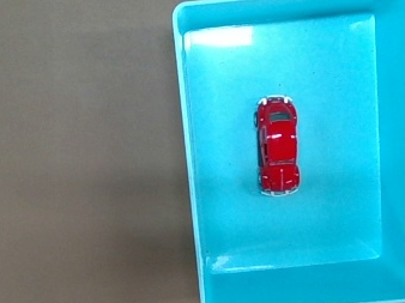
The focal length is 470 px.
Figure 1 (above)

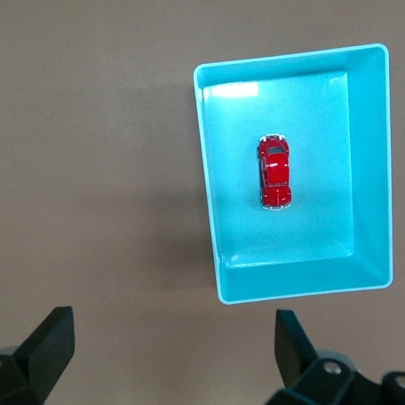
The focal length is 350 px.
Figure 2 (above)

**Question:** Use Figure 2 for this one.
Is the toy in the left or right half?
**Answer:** right

